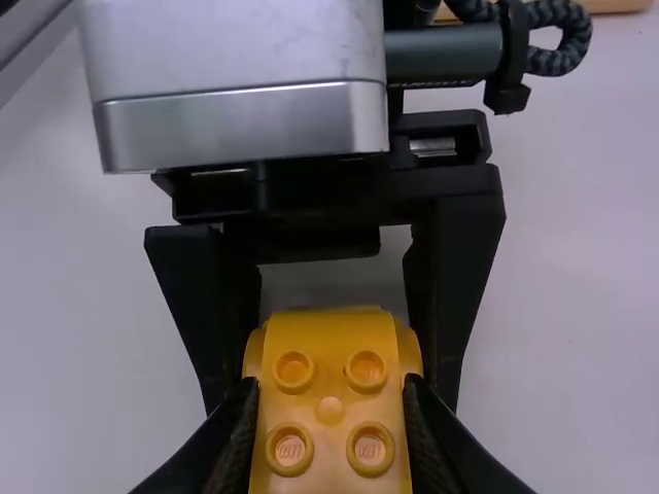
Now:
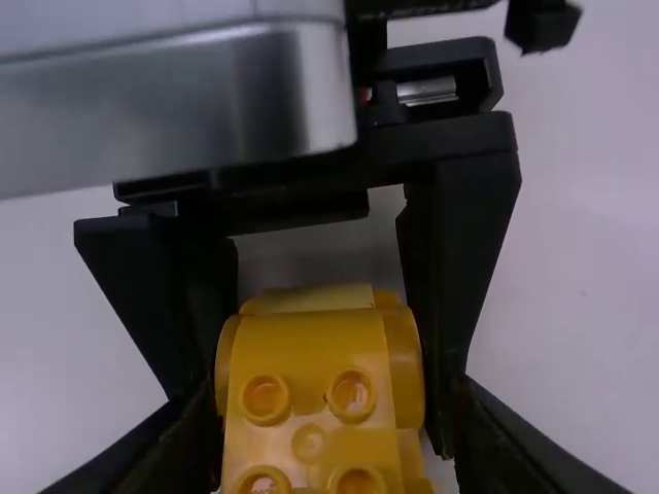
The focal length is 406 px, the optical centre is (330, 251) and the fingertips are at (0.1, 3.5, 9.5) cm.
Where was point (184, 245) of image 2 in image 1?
[226, 257]
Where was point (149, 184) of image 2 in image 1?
[204, 206]
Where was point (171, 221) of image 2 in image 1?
[221, 237]
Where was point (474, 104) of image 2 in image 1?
[469, 159]
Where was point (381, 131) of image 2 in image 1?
[396, 173]
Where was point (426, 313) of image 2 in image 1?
[426, 334]
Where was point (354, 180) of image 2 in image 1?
[371, 213]
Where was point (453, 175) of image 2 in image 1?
[451, 208]
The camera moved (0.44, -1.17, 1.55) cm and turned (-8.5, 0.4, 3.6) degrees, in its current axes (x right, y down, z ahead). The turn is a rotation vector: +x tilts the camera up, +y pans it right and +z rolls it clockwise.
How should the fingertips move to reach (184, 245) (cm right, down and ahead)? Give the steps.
Same point in image 1: (226, 257)
Lens distortion: small
With the camera's turn undone = (226, 257) rotated by (8.5, -0.4, -3.6) degrees = (221, 203)
Disparity in y = 203 − 245 = -42 px
Pixels from centre = 203 − 251 = -48 px
Depth = (focal length × move down − pixels from centre × move ahead) ÷ disparity = (406 × (-1.17) − (-48) × 1.55) ÷ (-42) = (-475.02 − (-74.4)) ÷ (-42) = -400.62 ÷ (-42) = 9.5 cm
Right of the camera = (x − centre x) × depth ÷ focal length = (184 − 330) × 9.5 ÷ 406 = -3.4 cm
Down from the camera = (y − centre y) × depth ÷ focal length = (245 − 251) × 9.5 ÷ 406 = -0.1 cm
Offset = (right, down, depth) − fingertips = (-3.4, -0.1, 9.5) − (0.1, 3.5, 9.5) = (-3.5, -3.6, 0.0) cm
If I closed now, would that point be between the fingertips? no
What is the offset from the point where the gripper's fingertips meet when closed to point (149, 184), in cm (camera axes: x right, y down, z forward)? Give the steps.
Same point in image 1: (204, 206)
Lens distortion: small
With the camera's turn undone = (204, 206) rotated by (8.5, -0.4, -3.6) degrees = (193, 152)
Disparity in x = 193 − 149 = 44 px
Pixels from centre = 193 − 330 = -137 px
Depth = (focal length × move right − pixels from centre × move ahead) ÷ disparity = (406 × 0.44 − (-137) × 1.55) ÷ 44 = (178.64 − (-212.35)) ÷ 44 = 390.99 ÷ 44 = 8.9 cm
Right of the camera = (x − centre x) × depth ÷ focal length = (149 − 330) × 8.9 ÷ 406 = -4.0 cm
Down from the camera = (y − centre y) × depth ÷ focal length = (184 − 251) × 8.9 ÷ 406 = -1.5 cm
Offset = (right, down, depth) − fingertips = (-4.0, -1.5, 8.9) − (0.1, 3.5, 9.5) = (-4.1, -5.0, -0.6) cm
If I closed now, would that point be between the fingertips? no
